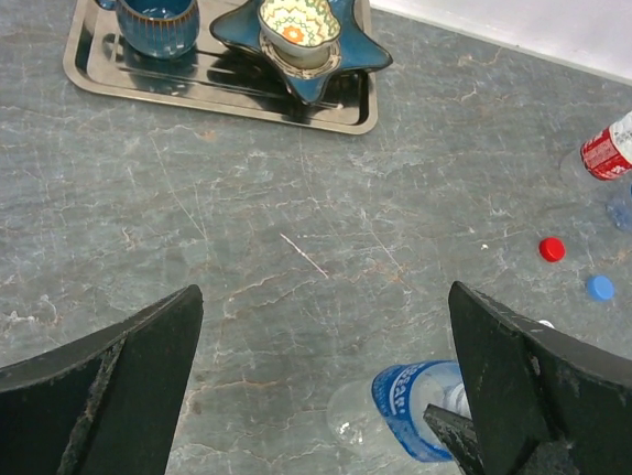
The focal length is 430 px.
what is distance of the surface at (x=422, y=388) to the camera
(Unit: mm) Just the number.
256

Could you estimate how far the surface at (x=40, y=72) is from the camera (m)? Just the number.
0.447

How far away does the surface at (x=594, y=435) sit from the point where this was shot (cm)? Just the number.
6.7

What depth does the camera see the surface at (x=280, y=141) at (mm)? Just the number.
497

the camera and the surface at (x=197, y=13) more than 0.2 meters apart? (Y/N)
Y.

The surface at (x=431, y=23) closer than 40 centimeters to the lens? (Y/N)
N.

